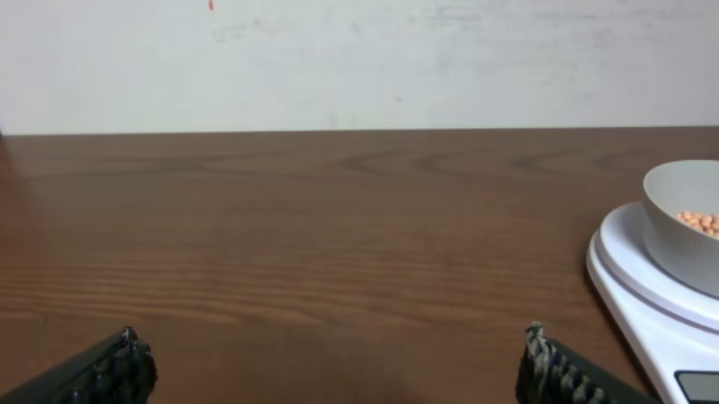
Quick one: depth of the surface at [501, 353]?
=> Around 29.4 centimetres.
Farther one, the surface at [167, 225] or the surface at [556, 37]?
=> Farther: the surface at [556, 37]
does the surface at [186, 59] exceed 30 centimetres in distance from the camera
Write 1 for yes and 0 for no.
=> 1
